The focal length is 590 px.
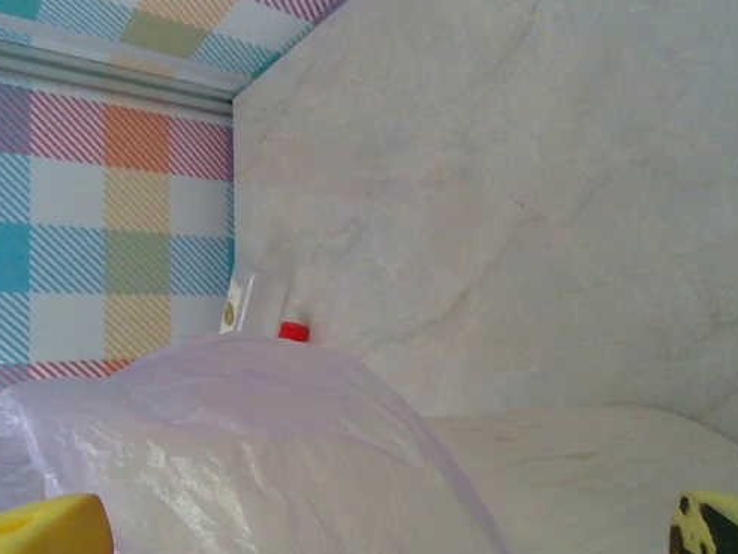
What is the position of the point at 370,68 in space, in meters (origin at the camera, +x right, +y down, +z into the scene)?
(0.002, -0.202, 0.577)

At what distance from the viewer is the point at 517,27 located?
0.427 meters

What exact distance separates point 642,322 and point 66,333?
2.268 feet

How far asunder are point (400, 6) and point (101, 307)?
53.8 centimetres

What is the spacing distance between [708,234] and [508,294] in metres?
0.144

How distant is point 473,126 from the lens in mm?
459

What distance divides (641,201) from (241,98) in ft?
2.071

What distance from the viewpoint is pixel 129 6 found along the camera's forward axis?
26.28 inches

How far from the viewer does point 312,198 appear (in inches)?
26.12

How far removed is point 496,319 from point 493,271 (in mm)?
36

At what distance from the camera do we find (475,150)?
18.02 inches

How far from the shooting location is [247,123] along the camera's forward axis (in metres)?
0.818

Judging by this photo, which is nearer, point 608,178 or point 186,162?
point 608,178

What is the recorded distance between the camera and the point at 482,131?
451 mm

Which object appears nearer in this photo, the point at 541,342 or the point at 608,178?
the point at 608,178

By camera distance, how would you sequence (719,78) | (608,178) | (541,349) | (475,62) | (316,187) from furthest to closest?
(316,187)
(475,62)
(541,349)
(608,178)
(719,78)

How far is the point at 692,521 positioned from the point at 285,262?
64.6cm

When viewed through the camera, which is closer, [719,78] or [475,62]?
[719,78]

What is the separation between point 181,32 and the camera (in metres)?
0.722

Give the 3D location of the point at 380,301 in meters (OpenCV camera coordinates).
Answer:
(0.011, 0.023, 0.550)

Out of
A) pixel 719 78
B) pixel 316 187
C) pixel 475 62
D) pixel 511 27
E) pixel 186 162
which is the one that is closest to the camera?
pixel 719 78

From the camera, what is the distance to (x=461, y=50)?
18.64 inches

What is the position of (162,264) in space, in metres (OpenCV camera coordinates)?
(-0.292, -0.018, 0.839)
